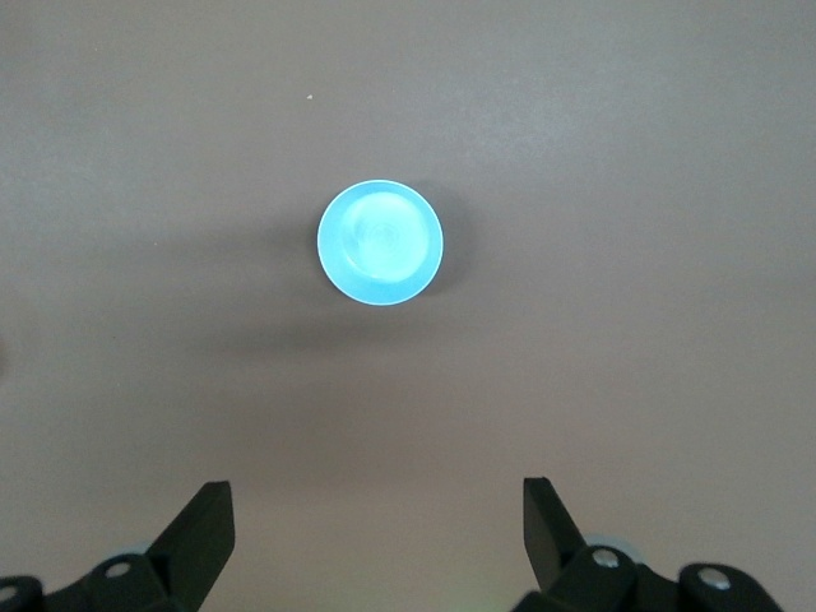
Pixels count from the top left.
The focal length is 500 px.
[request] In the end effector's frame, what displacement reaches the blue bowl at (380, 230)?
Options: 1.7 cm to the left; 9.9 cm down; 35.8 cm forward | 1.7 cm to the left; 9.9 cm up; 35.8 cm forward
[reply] 1.7 cm to the left; 9.9 cm up; 35.8 cm forward
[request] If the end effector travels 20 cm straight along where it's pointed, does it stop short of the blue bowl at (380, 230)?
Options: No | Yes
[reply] Yes
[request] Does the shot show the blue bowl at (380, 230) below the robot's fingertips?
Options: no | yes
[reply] no
